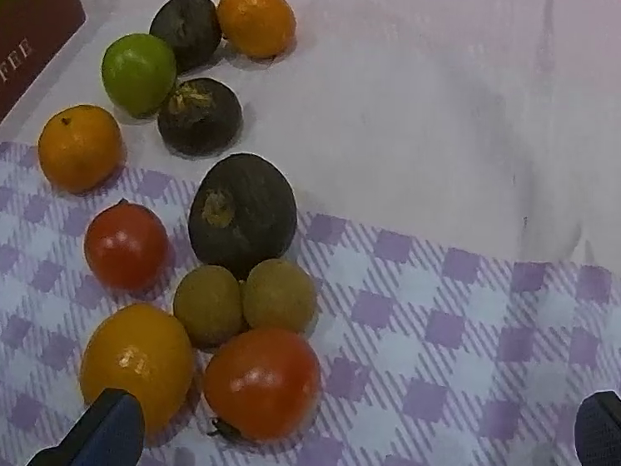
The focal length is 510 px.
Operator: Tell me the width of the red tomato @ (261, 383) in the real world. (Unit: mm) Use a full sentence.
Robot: A grasp on the red tomato @ (261, 383) requires a jaw opening of about 33 millimetres.
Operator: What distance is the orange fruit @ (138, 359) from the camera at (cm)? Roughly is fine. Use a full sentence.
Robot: Along the camera's viewing axis, the orange fruit @ (138, 359) is 13 centimetres out.
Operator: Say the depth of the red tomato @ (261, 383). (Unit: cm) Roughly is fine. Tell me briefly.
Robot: The red tomato @ (261, 383) sits 13 centimetres from the camera.
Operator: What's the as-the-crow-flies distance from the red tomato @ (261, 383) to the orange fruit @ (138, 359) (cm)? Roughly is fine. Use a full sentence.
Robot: The segment joining the red tomato @ (261, 383) and the orange fruit @ (138, 359) has a length of 4 centimetres.
